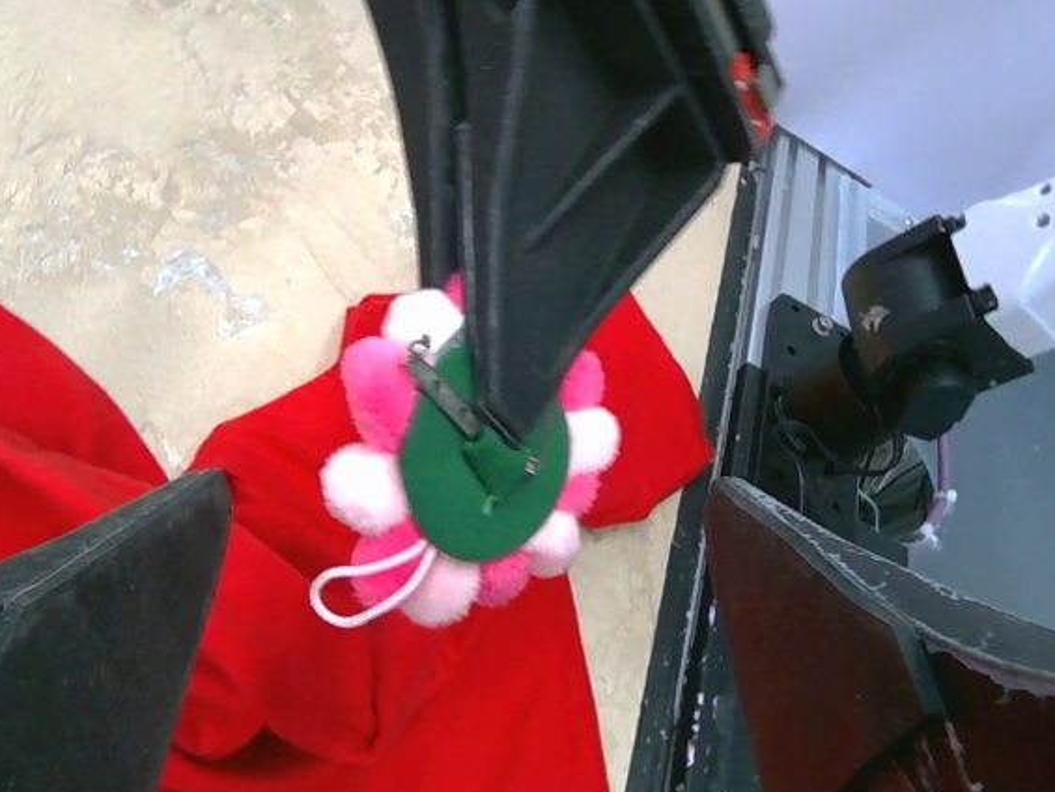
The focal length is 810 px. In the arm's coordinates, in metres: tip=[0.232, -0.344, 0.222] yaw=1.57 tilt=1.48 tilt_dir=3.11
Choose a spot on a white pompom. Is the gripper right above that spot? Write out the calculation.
White pompom: pixel (359, 482)
Spot straight below the gripper: (461, 498)
Gap right in the image ≈ -0.020 m
Gap up in the image ≈ -0.002 m
Image right, in the arm's axes = (cos(yaw), sin(yaw)) = (cos(1.57), sin(1.57)) = (0.001, 1.000)
Image up, in the arm's axes = (-sin(yaw), cos(yaw)) = (-1.000, 0.001)
Move = gap right × image right + gap up × image up = -0.020 × (0.001, 1.000) + (-0.002) × (-1.000, 0.001) = (0.002, -0.020) m
New position = tip + move = (0.232, -0.344) + (0.002, -0.020) = (0.234, -0.364) m
Distance to move = √(0.002² + (-0.020)²) = 0.02010 m
Lined up (within 0.02 m)? 0.02010 ≥ 0.02, so no
